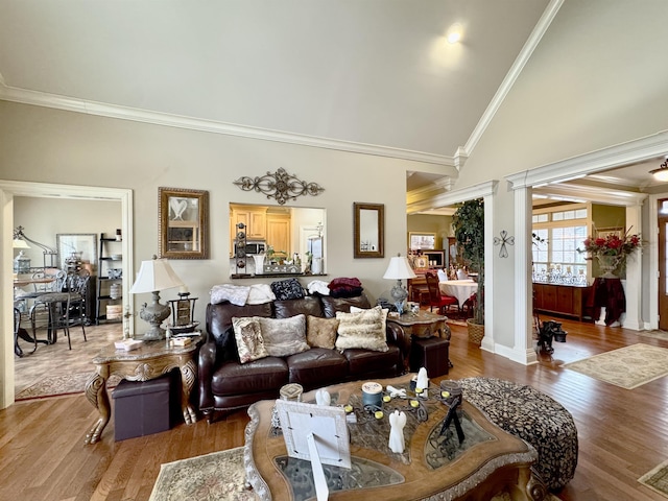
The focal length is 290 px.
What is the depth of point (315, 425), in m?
1.198
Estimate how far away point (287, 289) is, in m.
3.490
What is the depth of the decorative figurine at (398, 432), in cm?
140.2
